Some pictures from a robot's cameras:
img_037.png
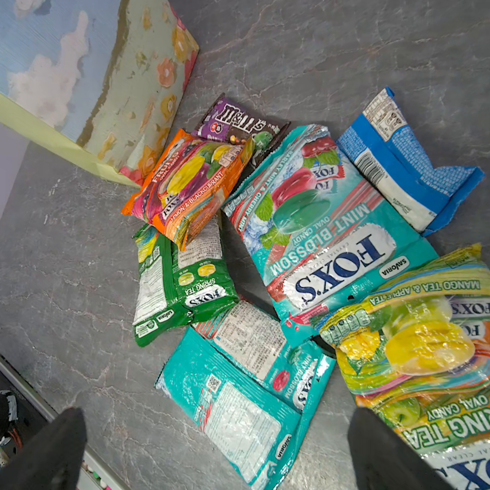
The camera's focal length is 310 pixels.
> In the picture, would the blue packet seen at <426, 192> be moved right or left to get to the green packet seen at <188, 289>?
Left
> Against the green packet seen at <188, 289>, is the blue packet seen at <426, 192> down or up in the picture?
Up
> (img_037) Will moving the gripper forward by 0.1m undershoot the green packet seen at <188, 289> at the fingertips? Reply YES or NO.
YES
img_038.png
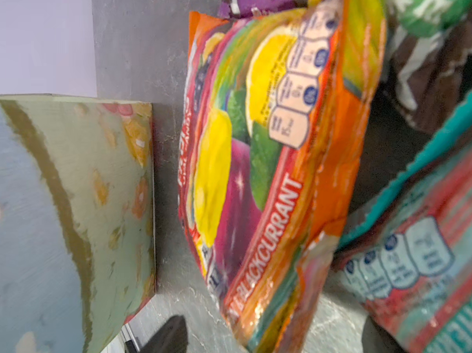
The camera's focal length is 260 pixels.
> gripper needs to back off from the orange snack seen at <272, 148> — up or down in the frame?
Down
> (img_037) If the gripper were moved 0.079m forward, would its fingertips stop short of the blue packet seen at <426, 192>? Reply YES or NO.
YES
